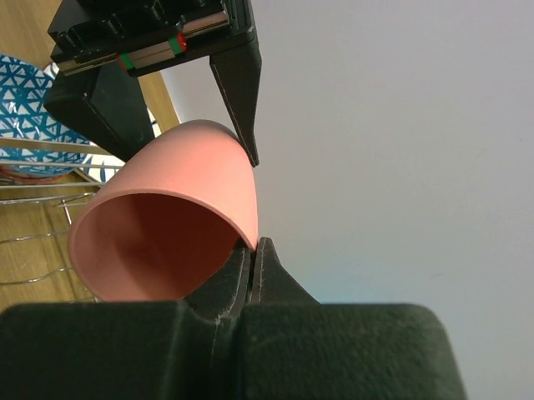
I need to center on the pink cup. Shift left or right?
[A] right
[B] left
[B]
In this image, is the blue patterned bowl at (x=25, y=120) less than 10 cm from the tips of the fingers?
[A] No
[B] Yes
[A]
Please estimate how far the pink cup lies ahead of the gripper tips along its pointing axis.
[A] 2.6 cm
[B] 5.2 cm
[C] 3.7 cm
[A]
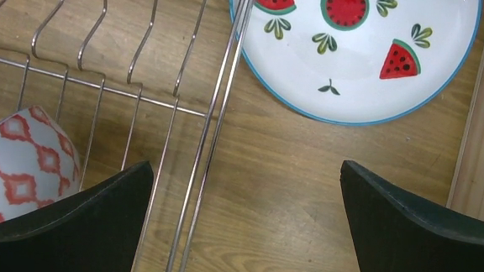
I need to center on the pink cup at (x=33, y=158). Shift left or right?
[A] left
[B] right
[A]
In this image, is the plate at (x=365, y=13) less than 10 cm from the tips of the fingers?
[A] Yes
[B] No
[B]
Please estimate how far the pink cup at (x=33, y=158) lies ahead of the gripper tips along its pointing axis. [cm]
1.7 cm
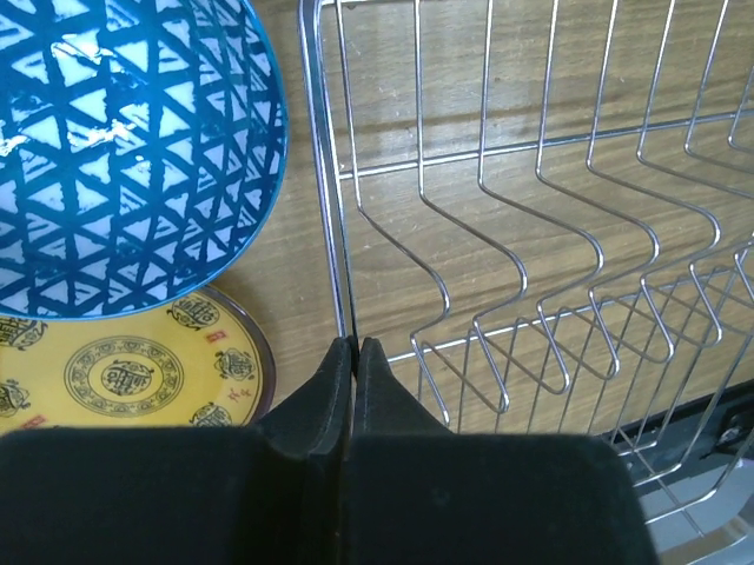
I need to center on the patterned bowl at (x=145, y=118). Shift left or right?
[A] right
[B] left
[B]
Please estimate how far the patterned bowl lies ahead of the gripper tips along its pointing axis.
[A] 3.9 cm
[B] 6.7 cm
[B]
